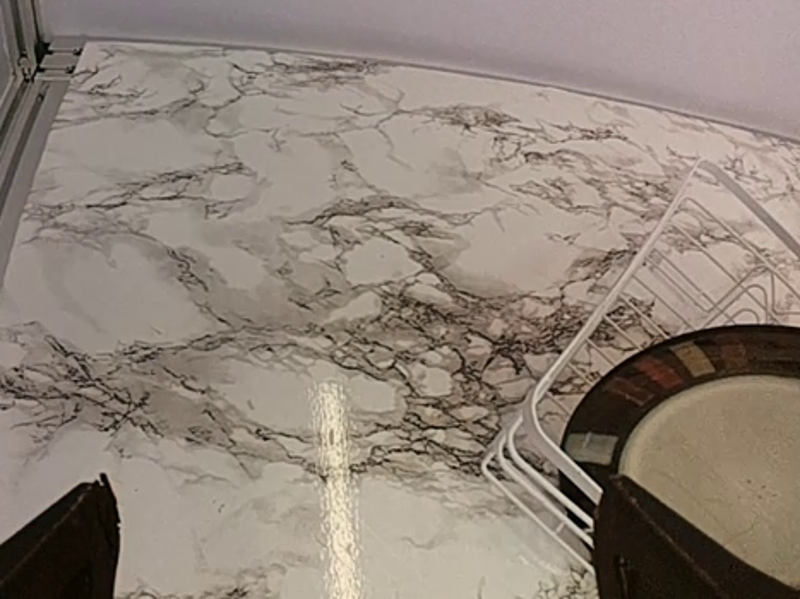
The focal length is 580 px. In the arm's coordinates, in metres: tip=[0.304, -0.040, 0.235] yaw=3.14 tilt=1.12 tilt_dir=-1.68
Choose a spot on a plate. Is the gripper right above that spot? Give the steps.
Plate: pixel (751, 427)
Where the gripper would land: (266, 582)
Error right in the image: about 0.204 m
Error up in the image: about 0.039 m
Image right, in the arm's axes = (cos(yaw), sin(yaw)) = (cos(3.14), sin(3.14)) = (-1.000, 0.002)
Image up, in the arm's axes = (-sin(yaw), cos(yaw)) = (-0.002, -1.000)
Move = error right * image right + error up * image up = 0.204 * (-1.000, 0.002) + 0.039 * (-0.002, -1.000) = (-0.204, -0.039) m
New position = tip + move = (0.304, -0.040) + (-0.204, -0.039) = (0.100, -0.079) m
Distance to move = sqrt((-0.204)^2 + (-0.039)^2) = 0.208 m
Lined up (within 0.02 m)? 0.208 >= 0.02, so no
